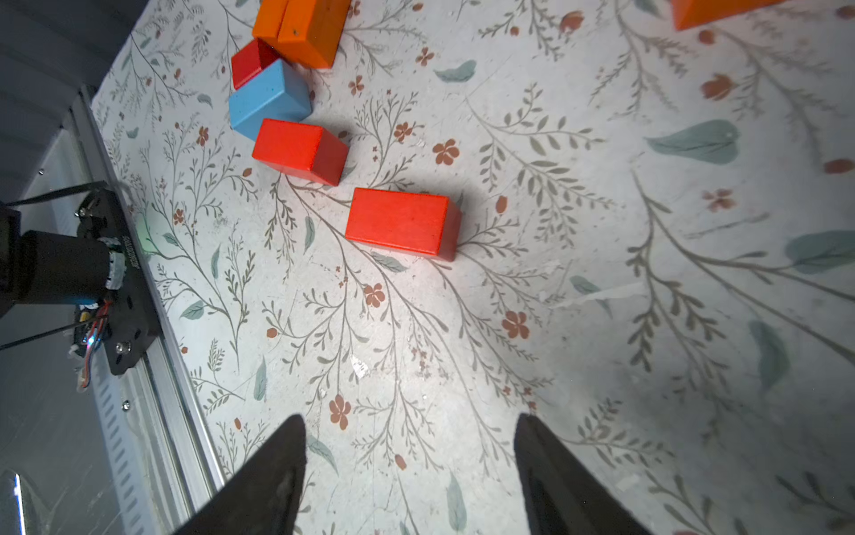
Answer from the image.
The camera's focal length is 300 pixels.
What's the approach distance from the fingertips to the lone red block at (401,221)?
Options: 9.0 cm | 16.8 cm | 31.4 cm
9.0 cm
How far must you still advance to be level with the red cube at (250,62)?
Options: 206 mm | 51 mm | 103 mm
206 mm
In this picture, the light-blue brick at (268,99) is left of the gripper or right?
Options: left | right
left
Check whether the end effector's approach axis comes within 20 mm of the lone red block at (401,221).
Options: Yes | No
No
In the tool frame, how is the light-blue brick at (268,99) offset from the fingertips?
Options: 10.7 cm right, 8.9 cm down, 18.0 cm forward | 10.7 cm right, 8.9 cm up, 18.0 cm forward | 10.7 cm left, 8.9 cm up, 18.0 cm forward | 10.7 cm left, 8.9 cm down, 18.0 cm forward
10.7 cm left, 8.9 cm up, 18.0 cm forward
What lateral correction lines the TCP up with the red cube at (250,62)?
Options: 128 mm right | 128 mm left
128 mm left
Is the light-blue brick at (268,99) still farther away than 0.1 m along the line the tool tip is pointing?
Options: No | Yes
Yes
